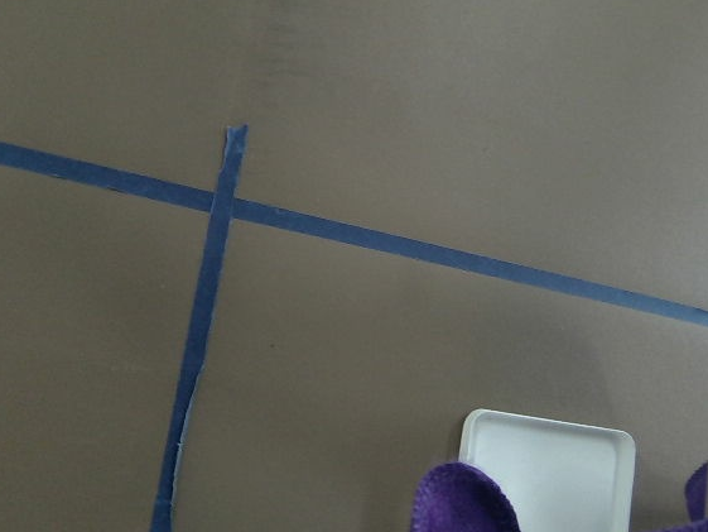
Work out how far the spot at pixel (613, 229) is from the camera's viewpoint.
35.9 centimeters
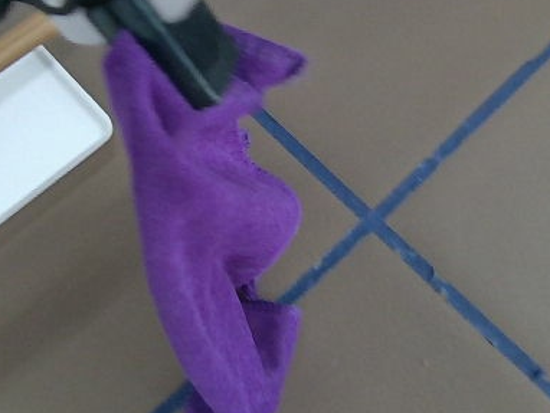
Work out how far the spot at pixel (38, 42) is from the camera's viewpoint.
34.9 centimeters
